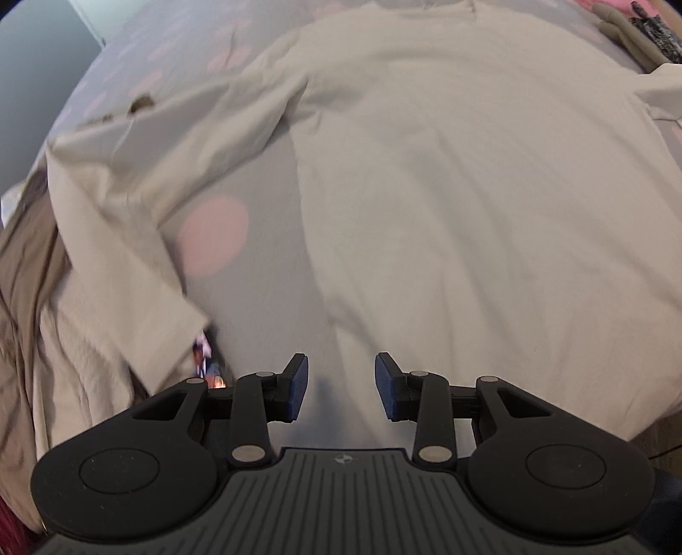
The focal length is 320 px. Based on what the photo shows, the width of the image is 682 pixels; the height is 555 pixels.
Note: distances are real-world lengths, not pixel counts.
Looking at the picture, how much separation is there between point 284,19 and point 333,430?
22.48 inches

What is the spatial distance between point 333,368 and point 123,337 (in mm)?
161

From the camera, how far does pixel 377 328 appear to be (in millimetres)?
207

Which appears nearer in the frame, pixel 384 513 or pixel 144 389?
pixel 384 513

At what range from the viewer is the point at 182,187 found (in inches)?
10.67

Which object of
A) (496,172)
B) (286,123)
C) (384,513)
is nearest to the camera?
(384,513)

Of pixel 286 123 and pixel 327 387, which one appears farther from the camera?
pixel 286 123

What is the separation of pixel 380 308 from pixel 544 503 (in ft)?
0.57

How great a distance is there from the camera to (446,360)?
0.19m

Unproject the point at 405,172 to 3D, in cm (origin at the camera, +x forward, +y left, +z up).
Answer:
(24.1, -5.0, 9.1)

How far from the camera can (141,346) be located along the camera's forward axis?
200mm

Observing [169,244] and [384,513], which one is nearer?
[384,513]

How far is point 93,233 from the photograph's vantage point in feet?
0.66

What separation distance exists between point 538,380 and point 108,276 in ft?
1.07

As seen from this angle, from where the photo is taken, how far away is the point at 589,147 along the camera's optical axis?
0.23 m

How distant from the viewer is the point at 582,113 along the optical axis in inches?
9.59

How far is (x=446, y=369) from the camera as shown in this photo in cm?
19.1

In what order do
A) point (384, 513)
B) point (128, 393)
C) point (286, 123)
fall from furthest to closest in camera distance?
1. point (286, 123)
2. point (128, 393)
3. point (384, 513)

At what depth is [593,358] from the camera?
0.17m

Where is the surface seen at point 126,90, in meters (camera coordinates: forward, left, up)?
(0.399, 0.394, 0.356)

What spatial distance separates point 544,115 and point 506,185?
0.410ft

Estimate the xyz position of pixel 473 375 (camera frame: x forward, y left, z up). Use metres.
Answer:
(0.187, -0.084, -0.057)

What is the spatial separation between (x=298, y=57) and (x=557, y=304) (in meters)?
0.39
